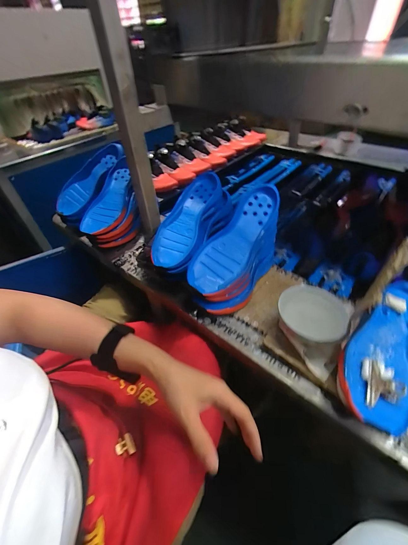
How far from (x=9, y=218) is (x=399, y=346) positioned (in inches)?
91.09

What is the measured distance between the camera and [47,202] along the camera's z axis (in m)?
1.606

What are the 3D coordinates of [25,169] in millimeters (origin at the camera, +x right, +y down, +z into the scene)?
(-1121, -644, 1506)

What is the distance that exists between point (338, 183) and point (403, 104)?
0.694m

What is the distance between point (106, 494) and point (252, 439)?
181 millimetres

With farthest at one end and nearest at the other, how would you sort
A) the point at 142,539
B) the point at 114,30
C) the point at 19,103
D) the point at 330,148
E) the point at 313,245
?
the point at 19,103 > the point at 330,148 > the point at 313,245 > the point at 114,30 > the point at 142,539

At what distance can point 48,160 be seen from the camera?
1.478 m

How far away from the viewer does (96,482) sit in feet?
0.924

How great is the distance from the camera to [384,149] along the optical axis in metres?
1.038

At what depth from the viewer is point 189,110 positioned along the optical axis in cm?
57.0

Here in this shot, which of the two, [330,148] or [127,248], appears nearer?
[127,248]

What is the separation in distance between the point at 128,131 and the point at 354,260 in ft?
2.026

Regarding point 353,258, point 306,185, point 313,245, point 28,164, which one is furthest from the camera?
point 28,164

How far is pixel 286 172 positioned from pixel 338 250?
1.870ft

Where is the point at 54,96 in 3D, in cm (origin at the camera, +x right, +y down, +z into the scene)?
(-101.4, -119.4, 162.7)

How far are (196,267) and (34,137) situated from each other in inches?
78.49

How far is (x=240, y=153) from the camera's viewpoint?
1.113m

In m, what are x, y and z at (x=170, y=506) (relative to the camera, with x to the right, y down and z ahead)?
(-0.044, 0.299, 0.308)

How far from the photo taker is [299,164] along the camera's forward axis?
1.120m

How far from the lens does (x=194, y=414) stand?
26.6 centimetres

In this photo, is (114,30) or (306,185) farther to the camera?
(306,185)

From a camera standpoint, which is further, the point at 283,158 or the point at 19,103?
the point at 19,103

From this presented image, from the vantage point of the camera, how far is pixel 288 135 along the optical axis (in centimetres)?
130.1
